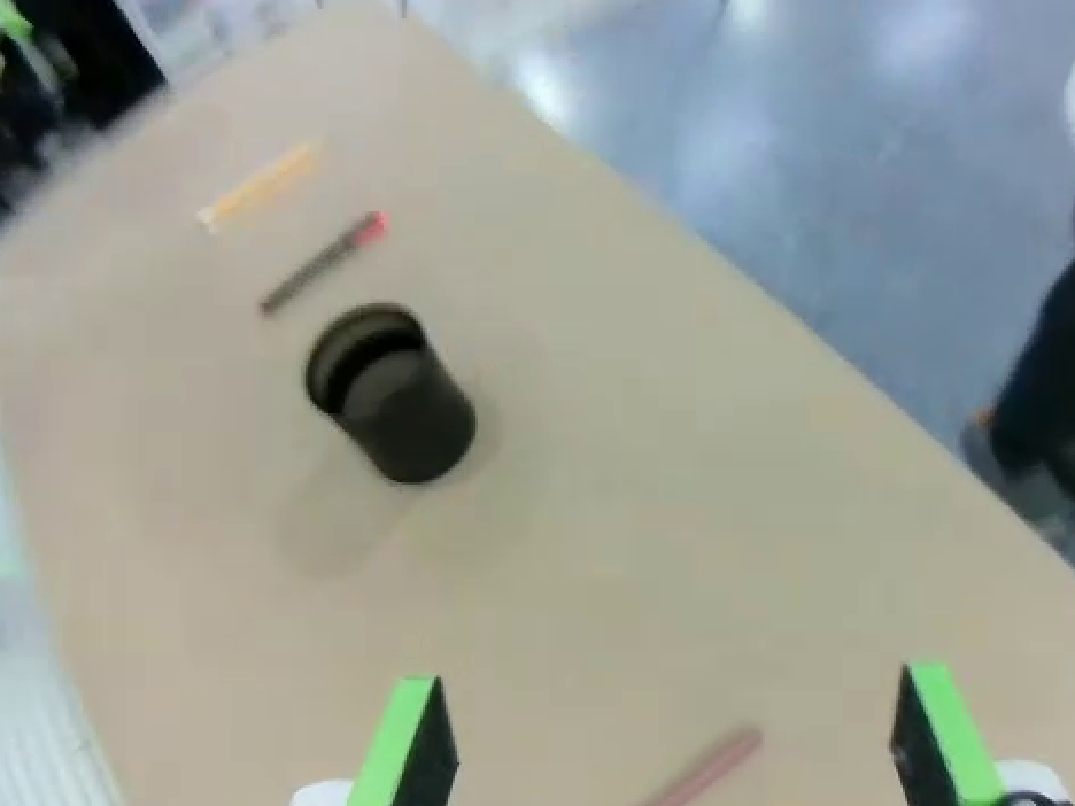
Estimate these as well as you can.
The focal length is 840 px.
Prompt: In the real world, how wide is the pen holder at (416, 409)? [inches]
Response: 2.8 inches

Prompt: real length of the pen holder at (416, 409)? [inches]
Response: 4.7 inches

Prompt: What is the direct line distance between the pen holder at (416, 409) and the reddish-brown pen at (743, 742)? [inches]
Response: 10.8 inches

